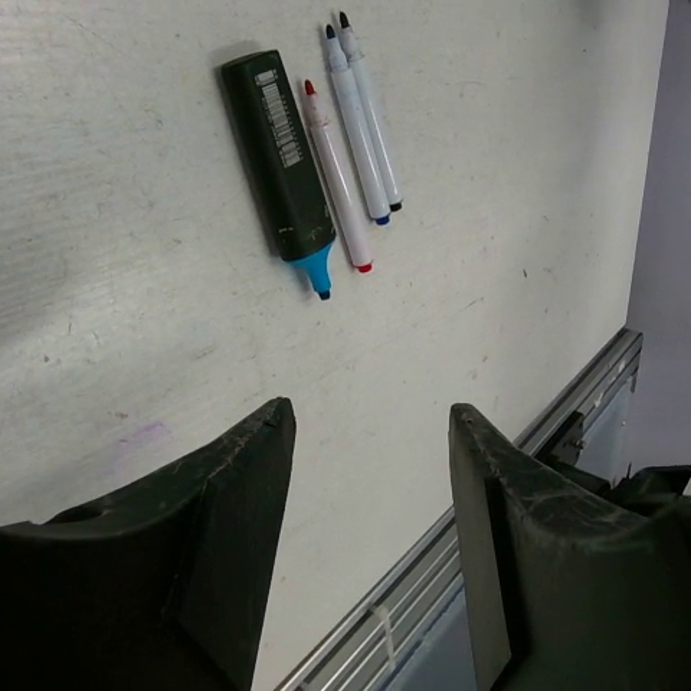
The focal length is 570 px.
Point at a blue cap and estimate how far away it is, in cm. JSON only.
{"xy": [315, 262], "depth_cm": 23.3}
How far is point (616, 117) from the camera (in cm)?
49.4
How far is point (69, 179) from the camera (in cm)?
16.5
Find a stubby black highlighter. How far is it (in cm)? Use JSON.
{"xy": [271, 136], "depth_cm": 20.0}
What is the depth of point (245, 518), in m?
0.106
